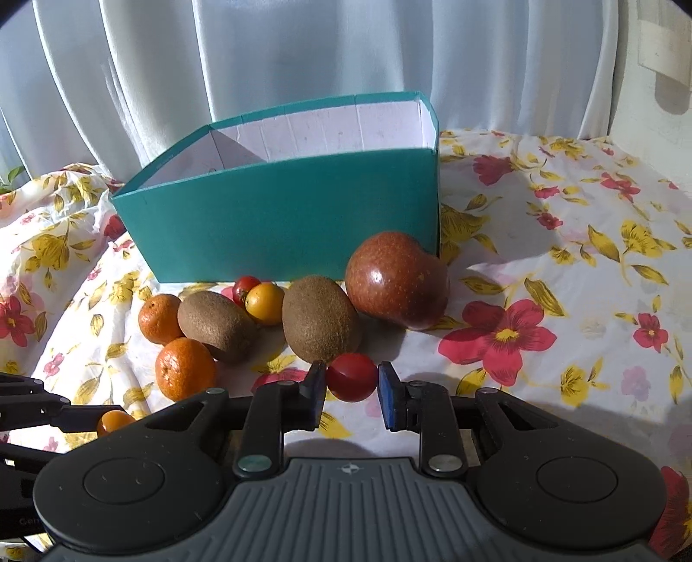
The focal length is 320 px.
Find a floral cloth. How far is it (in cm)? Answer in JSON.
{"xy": [565, 244], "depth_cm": 25.5}
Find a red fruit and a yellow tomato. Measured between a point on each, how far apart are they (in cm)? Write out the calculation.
Red fruit: pixel (351, 373), depth ~ 12.2 cm
Yellow tomato: pixel (263, 301), depth ~ 22.5 cm
Difference in the image plane ~ 6.7 cm
Depth difference = 22.5 - 12.2 = 10.3 cm
Distance = sqrt(difference in the image plane**2 + depth difference**2) = sqrt(6.7**2 + 10.3**2) = 12.3 cm
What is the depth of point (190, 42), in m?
0.33
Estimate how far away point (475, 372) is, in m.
0.19
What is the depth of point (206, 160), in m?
0.38
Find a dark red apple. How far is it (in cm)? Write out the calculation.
Position in the image: (395, 282)
Opposite edges: (349, 261), (448, 295)
Size in pixels = sqrt((448 - 349)**2 + (295 - 261)**2) = 105 px
Physical size ~ 6.4 cm
Depth = focal length * physical size / size in pixels = 320 * 6.4 / 105 = 19.5 cm
